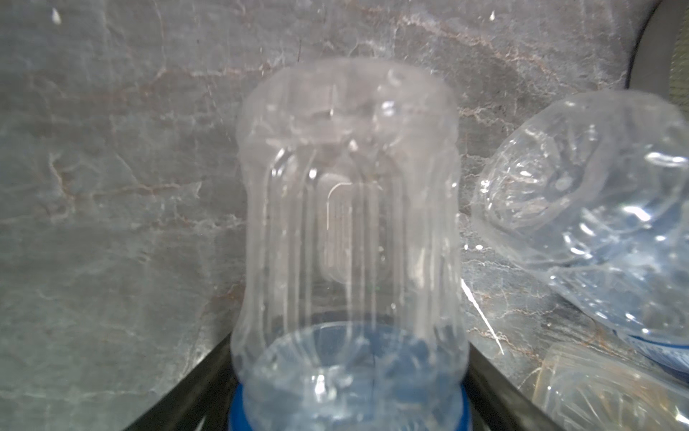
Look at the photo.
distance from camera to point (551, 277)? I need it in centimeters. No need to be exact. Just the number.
12
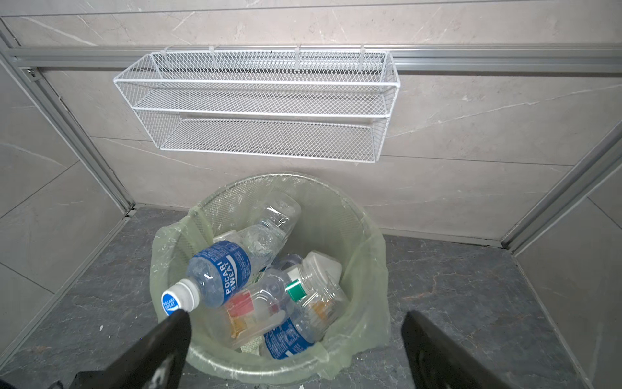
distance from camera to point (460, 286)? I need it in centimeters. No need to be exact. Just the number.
51
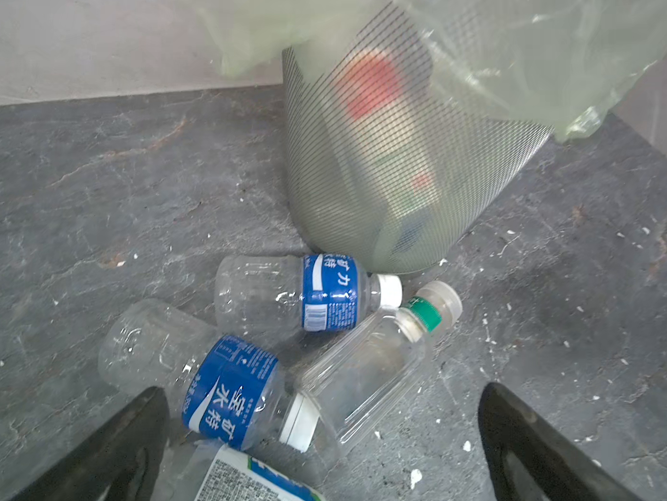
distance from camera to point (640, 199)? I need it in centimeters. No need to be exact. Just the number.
48
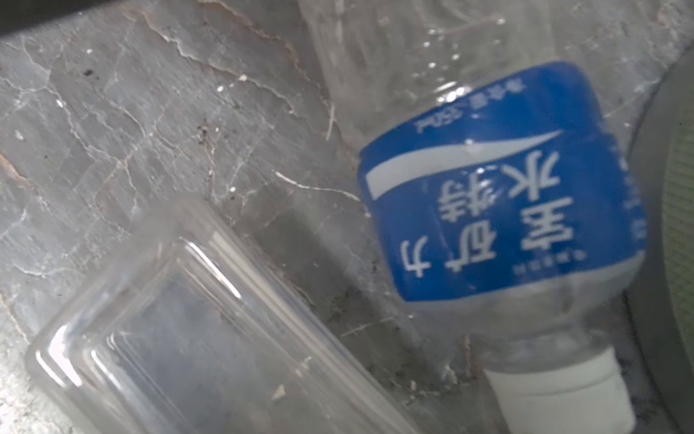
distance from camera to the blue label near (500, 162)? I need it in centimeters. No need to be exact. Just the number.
12
